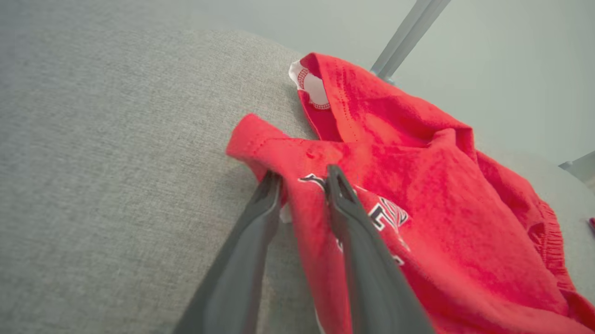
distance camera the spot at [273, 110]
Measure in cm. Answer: Estimated at 18.0 centimeters.
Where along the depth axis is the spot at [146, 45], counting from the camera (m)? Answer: 0.174 meters.
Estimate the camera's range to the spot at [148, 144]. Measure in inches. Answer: I'd say 5.0 inches.
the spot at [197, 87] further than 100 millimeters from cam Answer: Yes.
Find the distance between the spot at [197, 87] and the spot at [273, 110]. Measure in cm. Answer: Close to 5.8 centimeters.
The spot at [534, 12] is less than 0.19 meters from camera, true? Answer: No.
